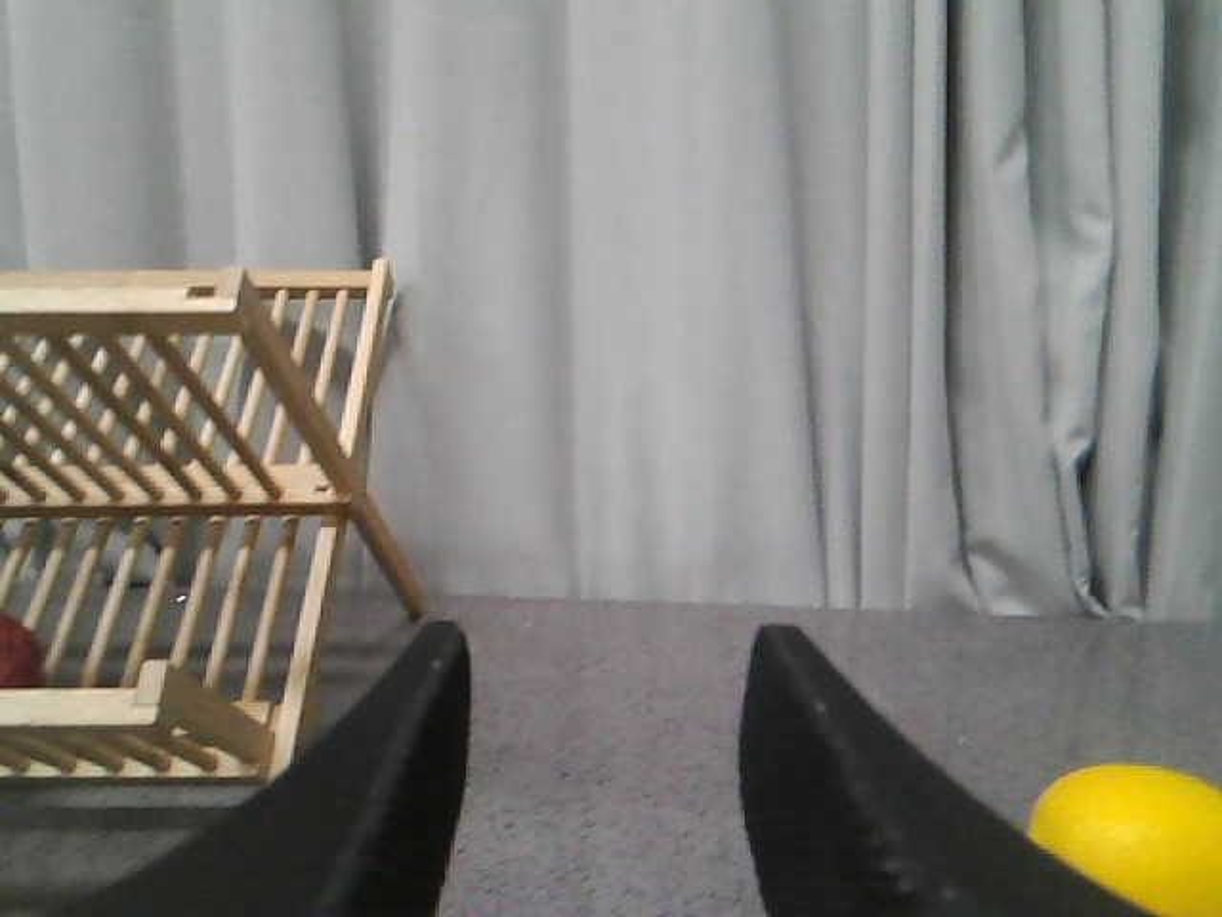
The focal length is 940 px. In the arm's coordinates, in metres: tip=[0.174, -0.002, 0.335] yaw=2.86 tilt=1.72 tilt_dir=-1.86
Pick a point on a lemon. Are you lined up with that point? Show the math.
Lemon: at (1131, 839)
Spot straight below the gripper: below the picture
Offset right in the picture ≈ 0.188 m
Offset up in the picture ≈ 0.190 m
Picture right, in the arm's axes = (cos(yaw), sin(yaw)) = (cos(2.86), sin(2.86)) = (-0.961, 0.278)
Picture up, in the arm's axes = (-sin(yaw), cos(yaw)) = (-0.278, -0.961)
Move = offset right × picture right + offset up × picture up = 0.188 × (-0.961, 0.278) + 0.190 × (-0.278, -0.961) = (-0.233, -0.130) m
New position = tip + move = (0.174, -0.002) + (-0.233, -0.130) = (-0.059, -0.132) m
Distance to move = √((-0.233)² + (-0.130)²) = 0.267 m
Lined up (within 0.02 m)? 0.267 ≥ 0.02, so no
